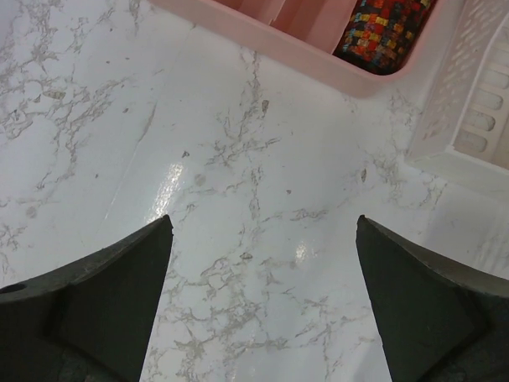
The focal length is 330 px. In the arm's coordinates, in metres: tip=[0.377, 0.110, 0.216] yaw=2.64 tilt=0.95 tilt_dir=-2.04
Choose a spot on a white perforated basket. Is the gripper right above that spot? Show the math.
White perforated basket: pixel (490, 89)
Going straight down, the gripper lands at: (272, 217)
Gap right in the image ≈ 0.231 m
Gap up in the image ≈ 0.131 m
Image right, in the arm's axes = (cos(yaw), sin(yaw)) = (cos(2.64), sin(2.64)) = (-0.877, 0.481)
Image up, in the arm's axes = (-sin(yaw), cos(yaw)) = (-0.481, -0.877)
Move = gap right × image right + gap up × image up = 0.231 × (-0.877, 0.481) + 0.131 × (-0.481, -0.877) = (-0.266, -0.004) m
Target = tip + move = (0.377, 0.110) + (-0.266, -0.004) = (0.111, 0.106) m
Length of the move = √((-0.266)² + (-0.004)²) = 0.266 m
Lined up (within 0.02 m)? 0.266 ≥ 0.02, so no
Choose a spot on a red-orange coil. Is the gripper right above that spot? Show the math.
Red-orange coil: pixel (387, 17)
Going straight down, the gripper lands at: (272, 217)
Gap right in the image ≈ 0.093 m
Gap up in the image ≈ 0.155 m
Image right, in the arm's axes = (cos(yaw), sin(yaw)) = (cos(2.64), sin(2.64)) = (-0.877, 0.481)
Image up, in the arm's axes = (-sin(yaw), cos(yaw)) = (-0.481, -0.877)
Move = gap right × image right + gap up × image up = 0.093 × (-0.877, 0.481) + 0.155 × (-0.481, -0.877) = (-0.156, -0.091) m
Target = tip + move = (0.377, 0.110) + (-0.156, -0.091) = (0.221, 0.019) m
Length of the move = √((-0.156)² + (-0.091)²) = 0.181 m
Lined up (within 0.02 m)? 0.181 ≥ 0.02, so no
